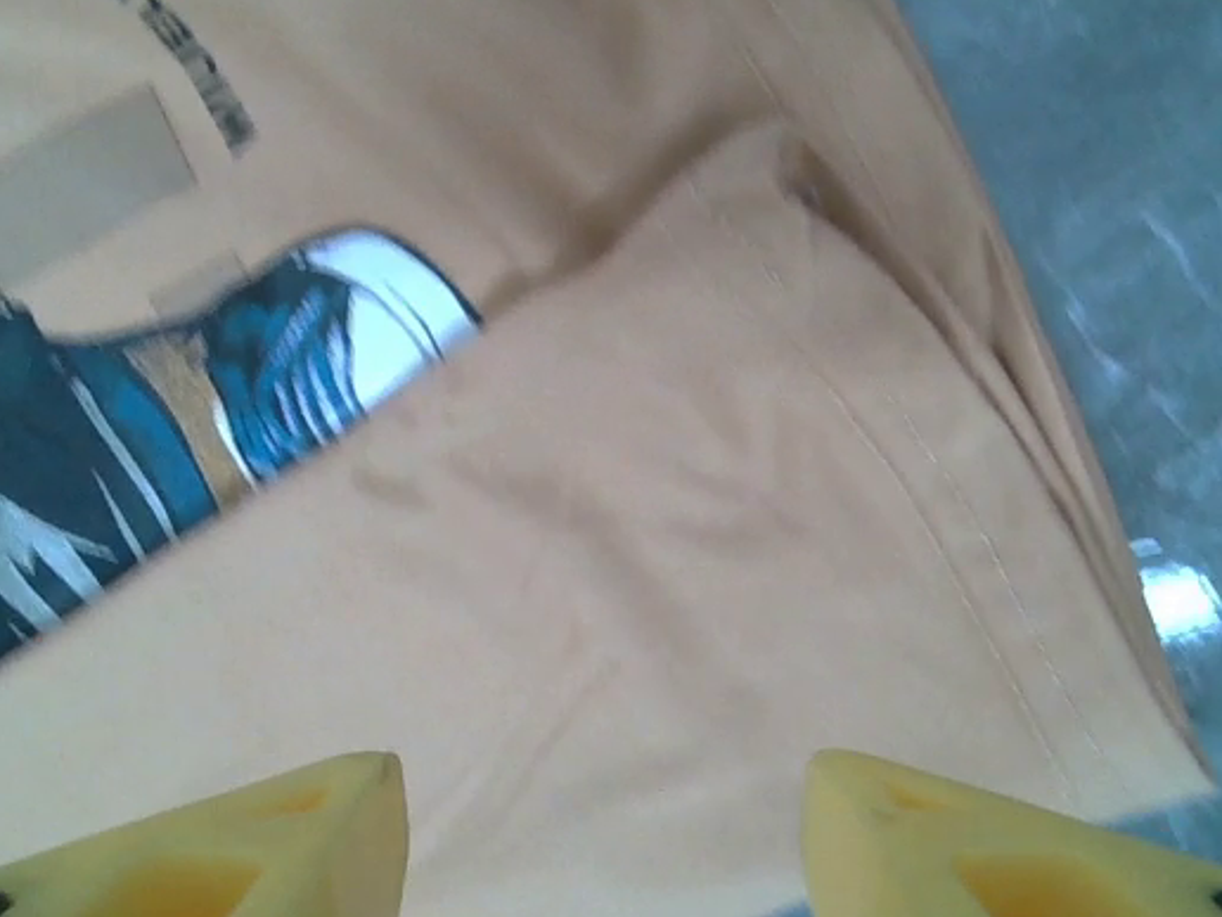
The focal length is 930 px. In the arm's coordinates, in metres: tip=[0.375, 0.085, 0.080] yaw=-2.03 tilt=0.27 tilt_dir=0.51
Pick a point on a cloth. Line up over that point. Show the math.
Cloth: pixel (747, 498)
Where the gripper would land: (690, 542)
Offset right in the image ≈ 0.009 m
Offset up in the image ≈ 0.009 m
Image right, in the arm's axes = (cos(yaw), sin(yaw)) = (cos(-2.03), sin(-2.03)) = (-0.443, -0.896)
Image up, in the arm's axes = (-sin(yaw), cos(yaw)) = (0.896, -0.443)
Move = offset right * image right + offset up * image up = 0.009 * (-0.443, -0.896) + 0.009 * (0.896, -0.443) = (0.004, -0.012) m
New position = tip + move = (0.375, 0.085) + (0.004, -0.012) = (0.379, 0.073) m
Distance to move = sqrt(0.004^2 + (-0.012)^2) = 0.013 m
Already lined up (within 0.02 m)? 0.013 < 0.02, so yes
